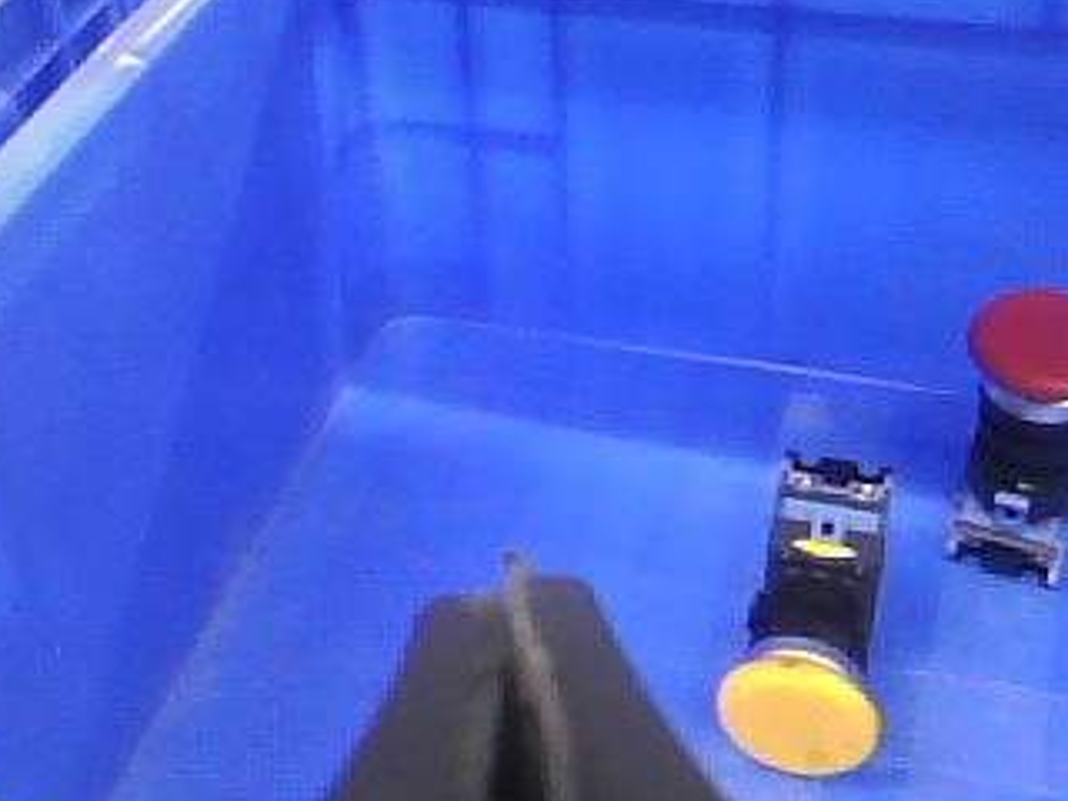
Operator: From where this photo was taken, how far away is the red button at (1039, 342)? I need it in mm. Just the number.
Robot: 412
Operator: For my lab report, what is the width of the yellow button at (795, 709)? I need it in mm. Just the number.
Robot: 38
Operator: Who is nearer to the camera, the yellow button at (795, 709) or the box at (498, 208)?
Robot: yellow button
